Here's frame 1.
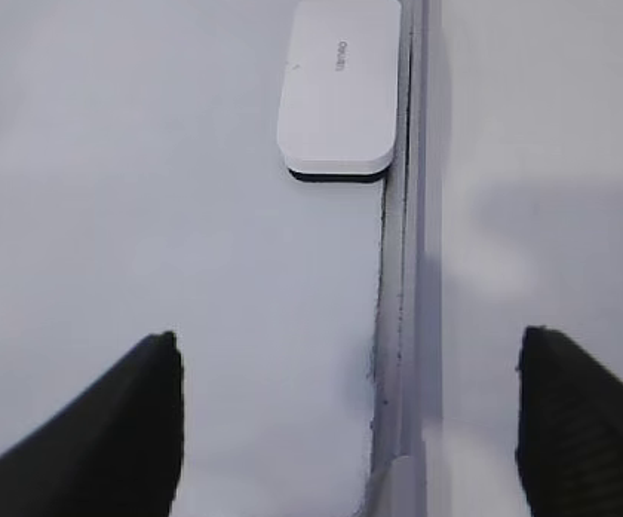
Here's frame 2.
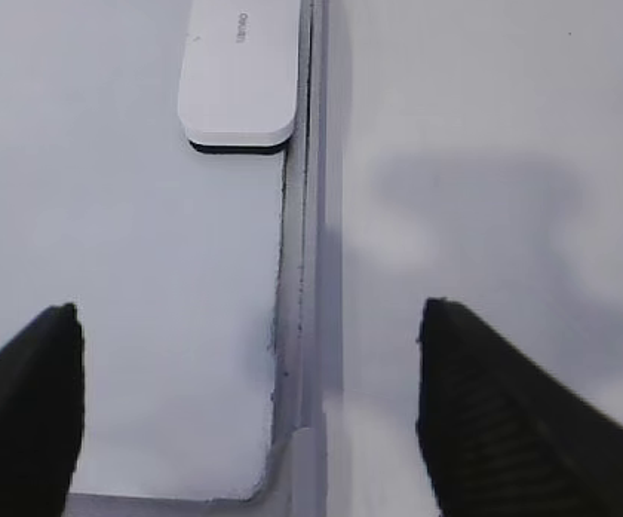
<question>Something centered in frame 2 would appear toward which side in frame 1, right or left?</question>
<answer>right</answer>
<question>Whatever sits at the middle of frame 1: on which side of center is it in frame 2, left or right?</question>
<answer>left</answer>
